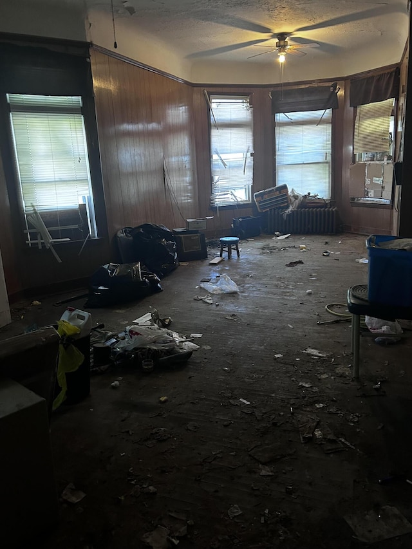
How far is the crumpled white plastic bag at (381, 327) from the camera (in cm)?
338.1
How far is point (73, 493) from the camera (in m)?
1.84
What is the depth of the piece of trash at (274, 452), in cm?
208.8
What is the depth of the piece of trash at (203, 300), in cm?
460.4
